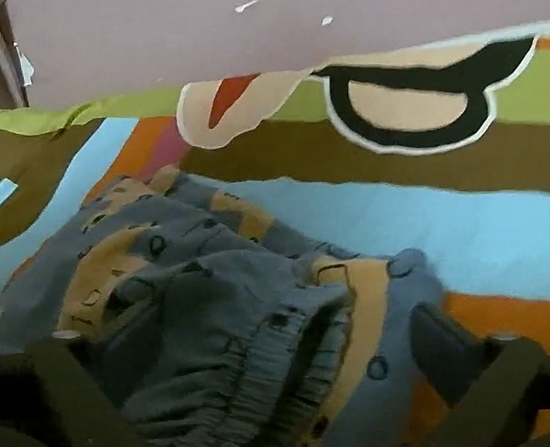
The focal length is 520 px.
- true distance the surface at (96, 40) to the surface at (387, 172): 16 inches.
- the surface at (367, 93) camera range: 14 inches.
- the surface at (103, 143) depth value: 17 inches.
- measured depth of the surface at (270, 89): 16 inches.
- the surface at (482, 250) distance from the surface at (270, 89): 10 inches.
- camera range to the surface at (482, 250): 8 inches.
- farther target (the surface at (96, 40), the surface at (387, 172)): The surface at (96, 40).
